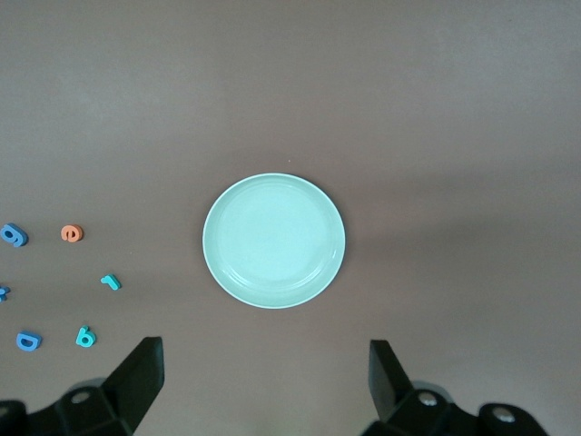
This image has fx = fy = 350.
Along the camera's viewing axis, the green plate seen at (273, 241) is 0.51 meters out.
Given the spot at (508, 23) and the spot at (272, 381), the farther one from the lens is the spot at (272, 381).
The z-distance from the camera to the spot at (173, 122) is 0.47 meters.
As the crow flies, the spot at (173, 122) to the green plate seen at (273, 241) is 0.21 meters.
